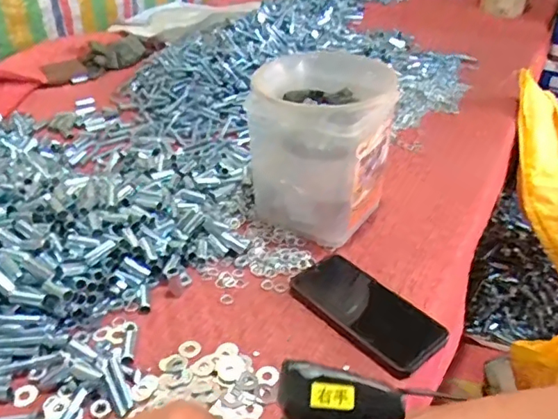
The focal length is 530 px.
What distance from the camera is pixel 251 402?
0.48 metres

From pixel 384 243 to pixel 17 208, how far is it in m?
0.44

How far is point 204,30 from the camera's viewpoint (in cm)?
113.4

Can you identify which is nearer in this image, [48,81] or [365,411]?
[365,411]

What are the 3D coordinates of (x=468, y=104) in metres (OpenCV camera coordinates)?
(0.357, -0.196, 0.988)

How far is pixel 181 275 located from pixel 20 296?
0.16m

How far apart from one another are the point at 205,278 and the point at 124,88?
0.58m

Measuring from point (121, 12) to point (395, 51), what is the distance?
2.192 feet

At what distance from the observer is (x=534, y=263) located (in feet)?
3.64

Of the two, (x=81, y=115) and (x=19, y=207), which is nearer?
(x=19, y=207)

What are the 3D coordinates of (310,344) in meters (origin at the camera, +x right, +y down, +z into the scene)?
(0.032, 0.136, 0.535)

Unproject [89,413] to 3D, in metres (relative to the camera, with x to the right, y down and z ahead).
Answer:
(-0.167, 0.180, 0.477)

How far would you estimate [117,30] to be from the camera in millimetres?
1176

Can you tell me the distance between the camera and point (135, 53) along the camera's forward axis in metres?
1.20

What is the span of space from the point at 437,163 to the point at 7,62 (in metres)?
0.80

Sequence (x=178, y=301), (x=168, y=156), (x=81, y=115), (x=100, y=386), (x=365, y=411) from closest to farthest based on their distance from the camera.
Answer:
(x=365, y=411)
(x=100, y=386)
(x=178, y=301)
(x=168, y=156)
(x=81, y=115)

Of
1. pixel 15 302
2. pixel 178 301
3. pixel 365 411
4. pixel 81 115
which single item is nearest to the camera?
pixel 365 411

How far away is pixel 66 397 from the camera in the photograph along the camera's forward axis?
487 mm

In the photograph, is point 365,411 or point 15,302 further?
point 15,302

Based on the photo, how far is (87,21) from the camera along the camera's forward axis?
1.24 m

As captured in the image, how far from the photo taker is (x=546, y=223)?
36.00 inches

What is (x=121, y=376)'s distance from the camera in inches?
19.81

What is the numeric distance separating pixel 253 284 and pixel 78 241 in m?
0.20
